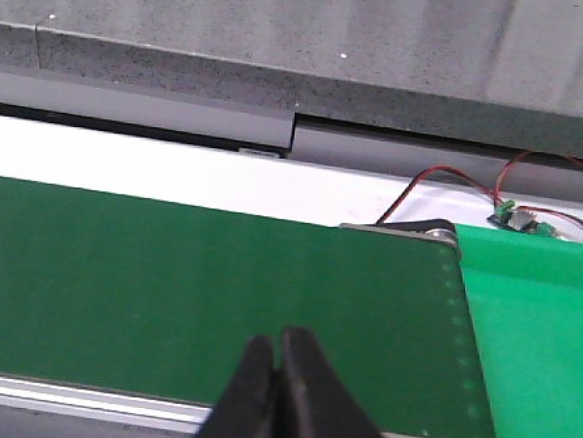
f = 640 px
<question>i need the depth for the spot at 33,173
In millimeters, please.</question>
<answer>535mm</answer>
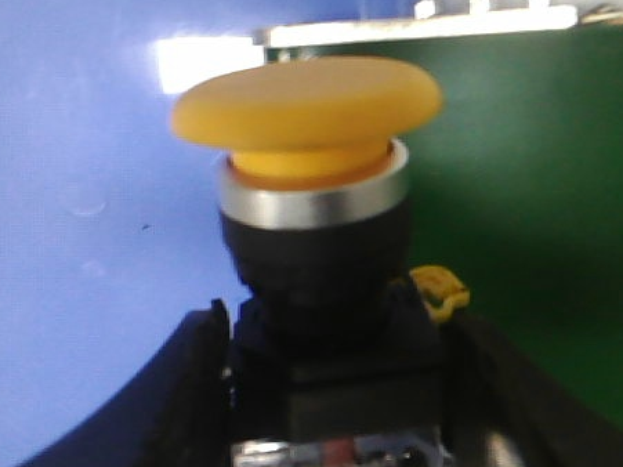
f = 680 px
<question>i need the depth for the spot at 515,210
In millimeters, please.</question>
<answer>174mm</answer>
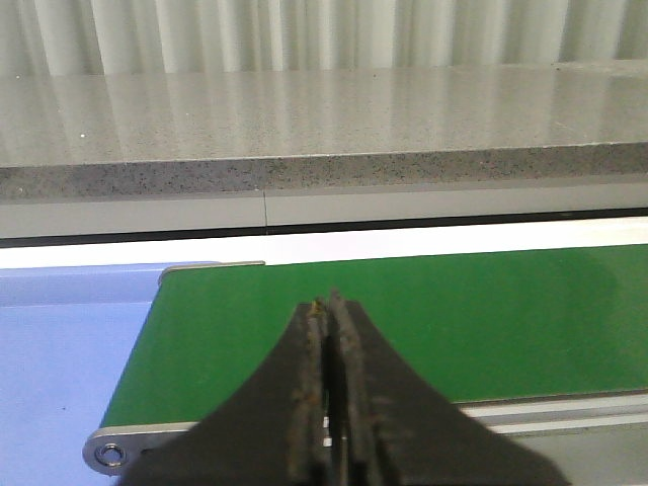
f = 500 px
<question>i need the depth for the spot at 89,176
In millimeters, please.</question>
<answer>527mm</answer>
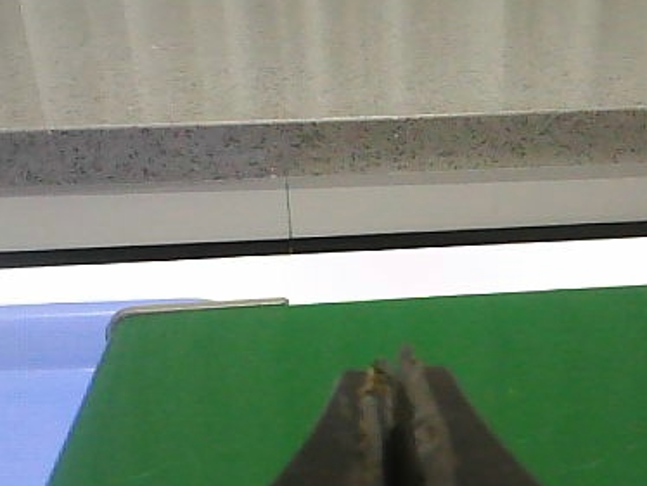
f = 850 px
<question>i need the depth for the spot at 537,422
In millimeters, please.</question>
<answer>297mm</answer>
